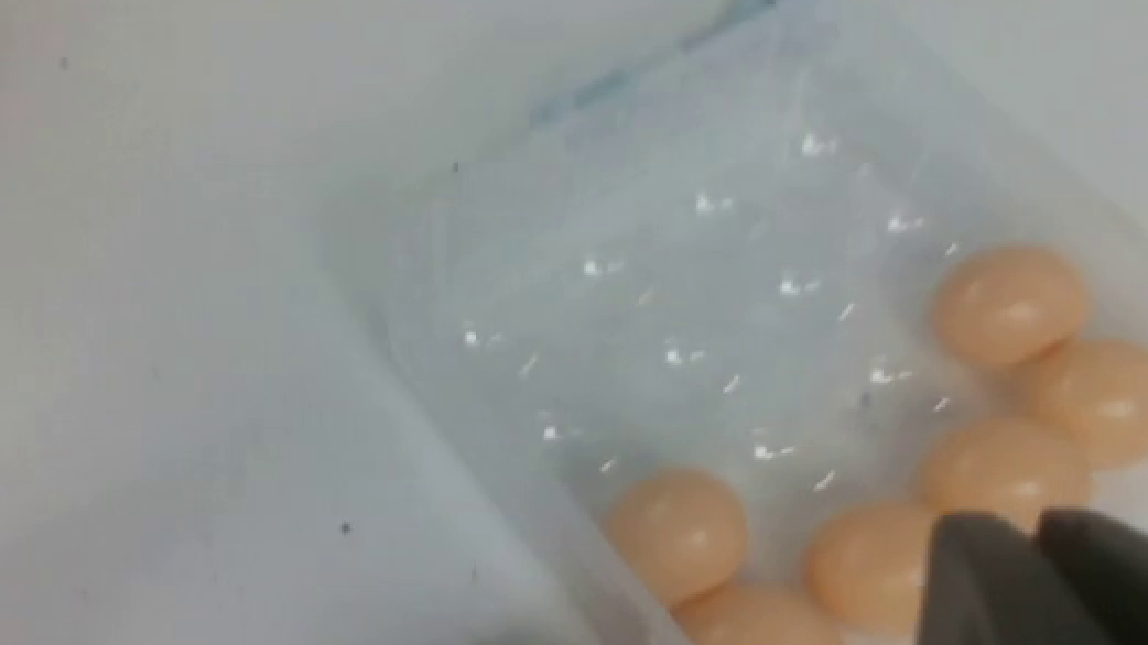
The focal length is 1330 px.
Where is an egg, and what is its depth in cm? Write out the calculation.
Position in the image: (1016, 300)
Endpoints: (982, 251), (1035, 358)
Size in pixels = √((1035 − 982)² + (358 − 251)²) = 119 px
Actual size ≈ 4.2 cm
Distance = focal length × actual size ÷ size in pixels = 1330 × 4.2 ÷ 119 = 46.9 cm
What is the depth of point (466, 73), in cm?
56.5
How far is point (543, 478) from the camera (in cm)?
45.5
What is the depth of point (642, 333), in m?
0.493
